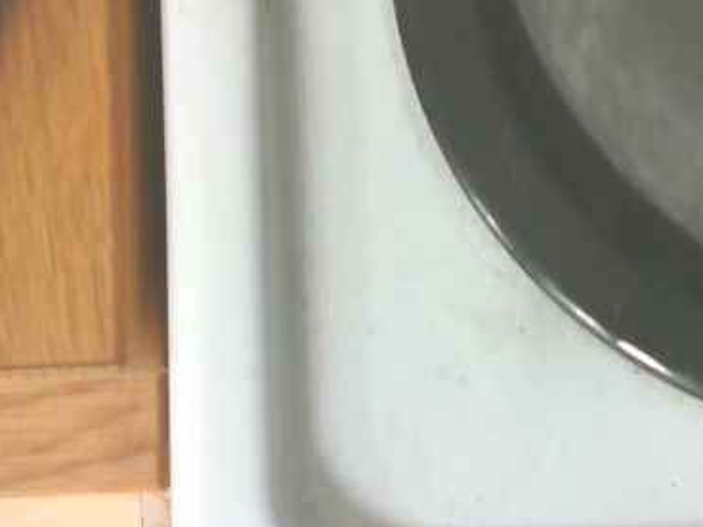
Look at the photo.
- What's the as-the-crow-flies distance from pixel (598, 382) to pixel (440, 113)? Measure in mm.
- 56 mm
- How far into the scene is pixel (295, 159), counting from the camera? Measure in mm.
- 212 mm
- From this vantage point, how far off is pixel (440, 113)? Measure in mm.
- 203 mm
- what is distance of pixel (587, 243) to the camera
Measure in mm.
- 200 mm
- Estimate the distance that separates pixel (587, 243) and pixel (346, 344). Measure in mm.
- 47 mm
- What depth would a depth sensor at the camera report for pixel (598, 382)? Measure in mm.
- 206 mm
